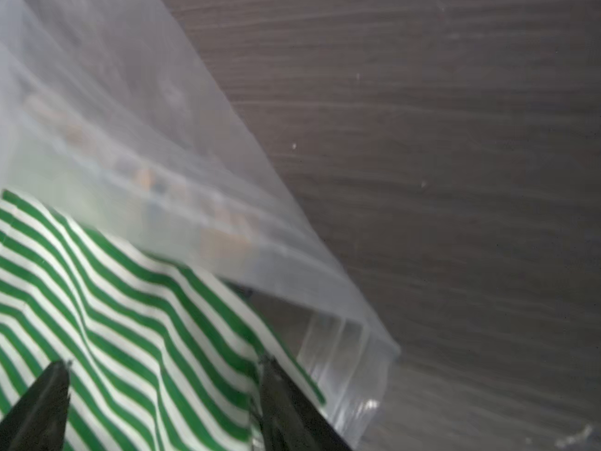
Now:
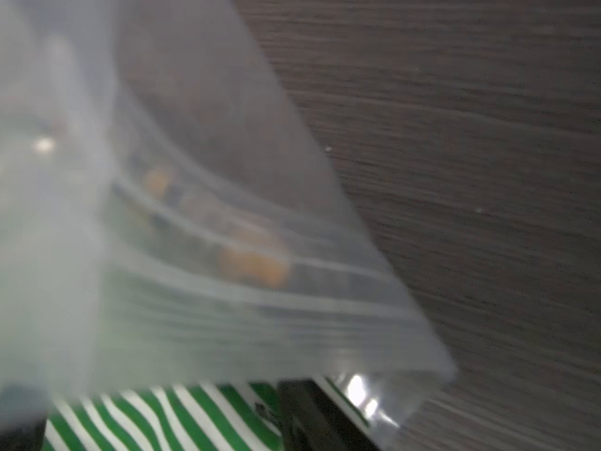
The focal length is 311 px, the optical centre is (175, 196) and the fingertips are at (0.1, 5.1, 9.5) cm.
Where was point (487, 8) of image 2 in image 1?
[408, 23]
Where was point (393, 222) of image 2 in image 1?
[353, 201]
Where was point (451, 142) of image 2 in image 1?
[393, 130]
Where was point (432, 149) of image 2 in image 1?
[379, 138]
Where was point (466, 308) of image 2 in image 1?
[424, 269]
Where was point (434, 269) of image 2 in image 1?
[393, 238]
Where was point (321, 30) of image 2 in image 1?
[279, 51]
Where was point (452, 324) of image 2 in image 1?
[415, 285]
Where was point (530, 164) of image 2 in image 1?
[457, 142]
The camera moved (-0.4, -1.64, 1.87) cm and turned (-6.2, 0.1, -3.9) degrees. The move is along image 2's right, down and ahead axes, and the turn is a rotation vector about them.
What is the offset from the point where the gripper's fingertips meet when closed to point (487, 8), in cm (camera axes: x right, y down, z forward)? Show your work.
Same point in image 1: (408, 23)
Lens distortion: small
With the camera's turn undone = (408, 23) rotated by (6.2, -0.1, 3.9) degrees = (436, -6)
Shift in x = 436 - 487 = -51 px
Pixels from centre = 436 - 175 = 261 px
Depth = (focal length * move right - pixels from centre * move ahead) / shift = (311 * (-0.4) - 261 * 1.87) / (-51) = (-124.4 - 488.07) / (-51) = -612.47 / (-51) = 12.0 cm
Right of the camera ≈ 12.1 cm
Down from the camera ≈ -6.8 cm
From the fingertips = (right, down, depth) - fingertips = (12.1, -6.8, 12.0) - (0.1, 5.1, 9.5) = (12.0, -11.9, 2.5) cm
Between the fingers? no
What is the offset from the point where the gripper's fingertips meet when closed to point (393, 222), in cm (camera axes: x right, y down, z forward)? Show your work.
Same point in image 1: (353, 201)
Lens distortion: small
With the camera's turn undone = (353, 201) rotated by (6.2, -0.1, 3.9) degrees = (353, 179)
Shift in y = 179 - 222 = -43 px
Pixels from centre = 179 - 196 = -17 px
Depth = (focal length * move down - pixels from centre * move ahead) / shift = (311 * (-1.64) - (-17) * 1.87) / (-43) = (-510.04 - (-31.79)) / (-43) = -478.25 / (-43) = 11.1 cm
Right of the camera = (x - centre x) * depth / focal length = (393 - 175) * 11.1 / 311 = 7.8 cm
Down from the camera = (y - centre y) * depth / focal length = (222 - 196) * 11.1 / 311 = 0.9 cm
From the fingertips = (right, down, depth) - fingertips = (7.8, 0.9, 11.1) - (0.1, 5.1, 9.5) = (7.7, -4.2, 1.6) cm
Between the fingers? no
